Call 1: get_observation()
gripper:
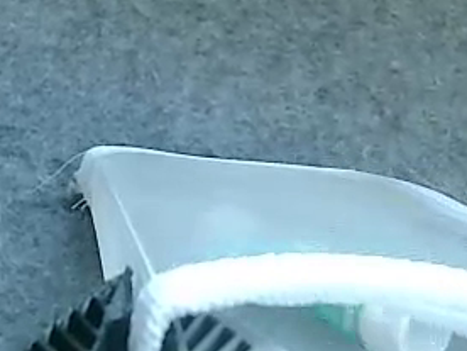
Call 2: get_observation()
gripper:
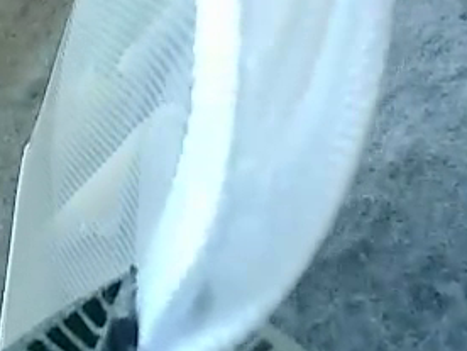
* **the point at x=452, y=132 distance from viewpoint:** 0.21 metres
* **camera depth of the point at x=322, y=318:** 0.21 metres
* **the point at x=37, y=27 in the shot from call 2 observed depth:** 0.36 metres
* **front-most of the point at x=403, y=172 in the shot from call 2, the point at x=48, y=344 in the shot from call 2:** the point at x=48, y=344 in the shot from call 2
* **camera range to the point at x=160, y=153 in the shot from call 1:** 0.30 metres
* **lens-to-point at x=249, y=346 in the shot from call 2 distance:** 0.11 metres
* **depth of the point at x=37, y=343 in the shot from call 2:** 0.11 metres
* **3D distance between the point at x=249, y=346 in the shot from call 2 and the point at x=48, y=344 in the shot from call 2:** 0.03 metres
